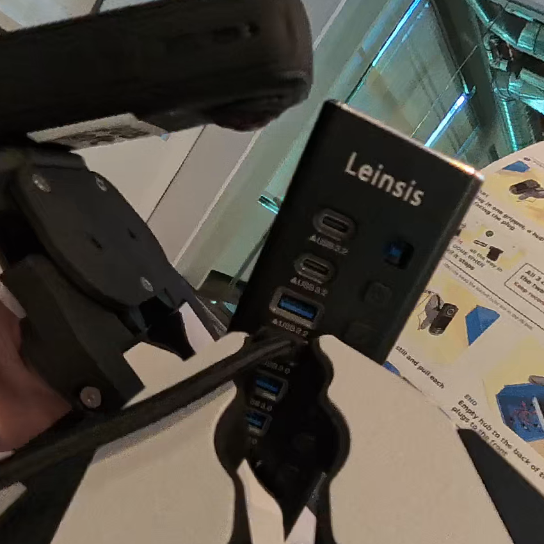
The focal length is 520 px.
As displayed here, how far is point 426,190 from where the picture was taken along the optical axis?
143 mm

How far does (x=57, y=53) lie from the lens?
0.145 m

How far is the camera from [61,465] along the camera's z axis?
84 mm

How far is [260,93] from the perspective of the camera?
0.146 metres

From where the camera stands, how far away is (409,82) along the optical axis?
197.97 inches

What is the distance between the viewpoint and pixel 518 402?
37.8cm

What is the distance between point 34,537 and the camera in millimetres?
69
